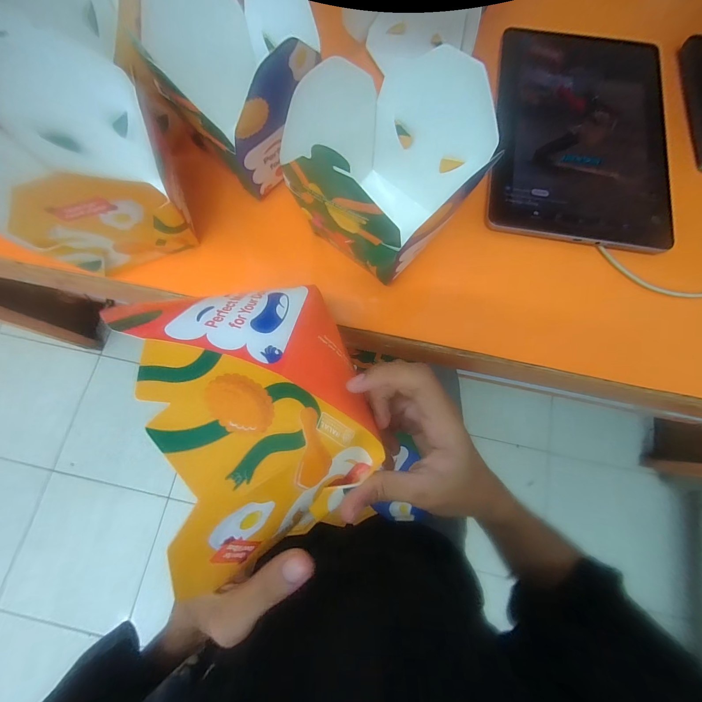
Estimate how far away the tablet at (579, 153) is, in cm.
32.4
